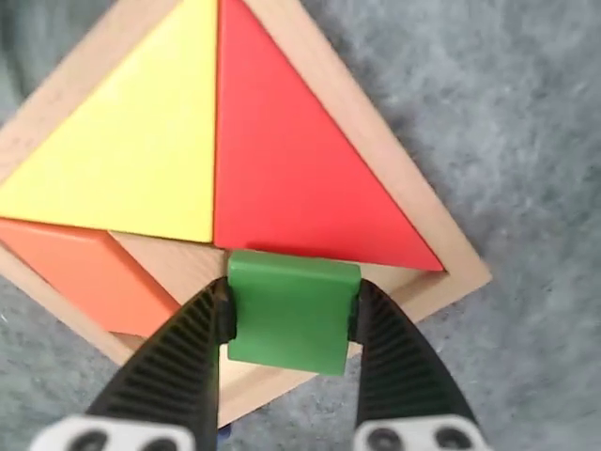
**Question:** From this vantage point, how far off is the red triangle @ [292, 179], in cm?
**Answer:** 12.3 cm.

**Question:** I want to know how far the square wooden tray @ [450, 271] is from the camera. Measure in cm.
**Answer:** 13.5 cm.

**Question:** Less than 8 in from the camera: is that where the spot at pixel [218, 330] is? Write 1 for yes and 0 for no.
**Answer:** 1

